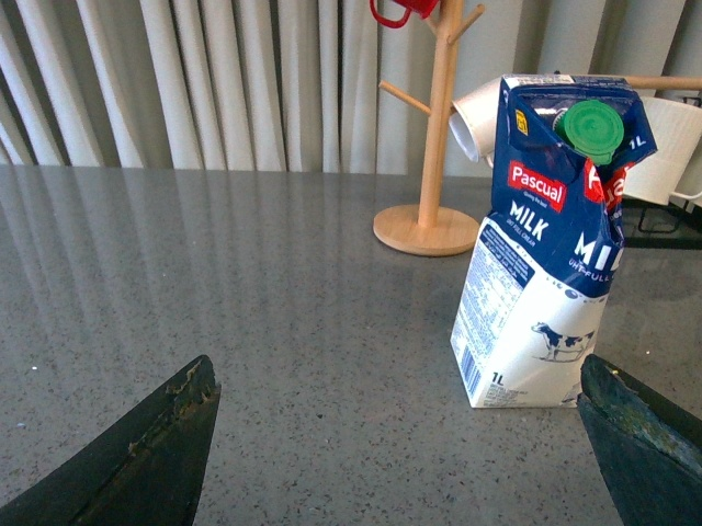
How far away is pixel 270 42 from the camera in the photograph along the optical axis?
62.5cm

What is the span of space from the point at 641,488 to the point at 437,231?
433mm

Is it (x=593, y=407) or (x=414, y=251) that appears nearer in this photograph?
(x=593, y=407)

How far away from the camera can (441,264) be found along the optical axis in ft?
1.530

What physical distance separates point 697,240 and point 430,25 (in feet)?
1.311

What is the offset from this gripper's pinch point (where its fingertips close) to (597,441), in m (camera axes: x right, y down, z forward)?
(0.043, 0.015, -0.010)

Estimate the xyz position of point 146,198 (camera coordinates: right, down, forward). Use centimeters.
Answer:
(-28.5, -9.9, 60.8)

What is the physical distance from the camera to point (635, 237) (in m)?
0.511

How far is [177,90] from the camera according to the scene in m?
0.659

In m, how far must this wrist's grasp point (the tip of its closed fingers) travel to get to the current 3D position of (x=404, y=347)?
0.250

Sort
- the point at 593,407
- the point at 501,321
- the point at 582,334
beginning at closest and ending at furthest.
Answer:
the point at 593,407
the point at 582,334
the point at 501,321

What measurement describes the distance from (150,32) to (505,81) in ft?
1.898

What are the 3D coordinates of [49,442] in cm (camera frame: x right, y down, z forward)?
(-17.8, 10.2, 25.7)

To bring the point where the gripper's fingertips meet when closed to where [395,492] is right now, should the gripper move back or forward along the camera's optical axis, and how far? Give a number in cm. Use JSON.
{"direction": "forward", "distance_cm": 13.6}

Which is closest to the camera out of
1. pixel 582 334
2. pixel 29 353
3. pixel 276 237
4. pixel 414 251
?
pixel 582 334

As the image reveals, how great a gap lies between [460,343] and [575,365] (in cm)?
8.7

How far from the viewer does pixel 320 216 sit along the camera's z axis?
1.878ft

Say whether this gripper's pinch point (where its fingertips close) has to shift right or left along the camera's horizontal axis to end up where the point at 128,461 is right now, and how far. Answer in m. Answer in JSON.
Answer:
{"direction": "left", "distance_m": 0.043}

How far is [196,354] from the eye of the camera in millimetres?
330

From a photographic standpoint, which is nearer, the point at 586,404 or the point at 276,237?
the point at 586,404

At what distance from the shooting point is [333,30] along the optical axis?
61.1cm

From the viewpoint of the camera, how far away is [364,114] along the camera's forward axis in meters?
0.666

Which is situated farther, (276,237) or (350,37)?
(350,37)

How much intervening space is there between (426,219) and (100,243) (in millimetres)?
367

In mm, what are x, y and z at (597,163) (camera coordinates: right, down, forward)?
(117, -50, 206)

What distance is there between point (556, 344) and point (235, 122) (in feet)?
1.958

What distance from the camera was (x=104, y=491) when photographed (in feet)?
0.201
